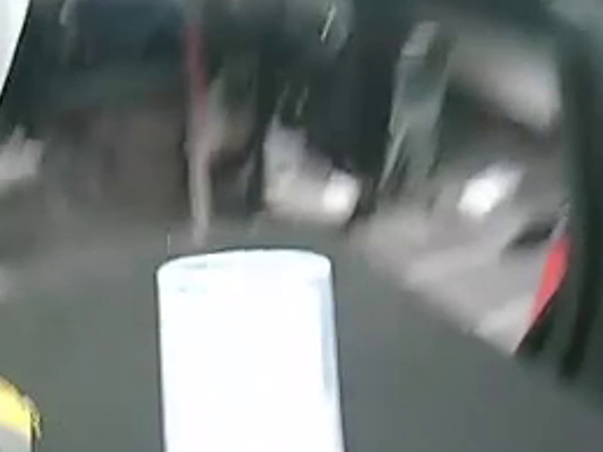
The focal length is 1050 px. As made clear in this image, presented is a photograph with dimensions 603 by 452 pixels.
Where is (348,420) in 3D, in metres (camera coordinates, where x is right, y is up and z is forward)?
(0.025, -0.106, 0.567)

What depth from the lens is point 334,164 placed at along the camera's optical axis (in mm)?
2067

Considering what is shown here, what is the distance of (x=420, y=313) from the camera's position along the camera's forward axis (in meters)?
0.66

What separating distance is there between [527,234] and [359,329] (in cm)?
138.1

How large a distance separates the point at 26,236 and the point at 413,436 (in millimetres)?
1339

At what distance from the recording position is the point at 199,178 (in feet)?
6.24

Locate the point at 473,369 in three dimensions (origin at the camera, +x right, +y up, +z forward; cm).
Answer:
(10.1, -8.4, 61.3)

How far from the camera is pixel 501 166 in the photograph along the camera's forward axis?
222.8 cm

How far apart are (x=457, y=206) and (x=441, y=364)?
1467 mm

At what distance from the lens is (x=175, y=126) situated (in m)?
1.92

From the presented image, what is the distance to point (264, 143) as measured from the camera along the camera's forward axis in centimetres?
200.4

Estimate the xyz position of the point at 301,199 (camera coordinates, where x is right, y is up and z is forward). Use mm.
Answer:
(0, 50, 2005)

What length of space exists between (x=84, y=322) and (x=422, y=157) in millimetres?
1561

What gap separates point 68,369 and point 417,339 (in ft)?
0.68

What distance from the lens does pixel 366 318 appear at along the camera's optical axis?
0.66 m

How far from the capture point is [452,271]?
185.1 centimetres

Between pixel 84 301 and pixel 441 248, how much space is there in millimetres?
1314

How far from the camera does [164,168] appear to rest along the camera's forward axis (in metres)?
2.02
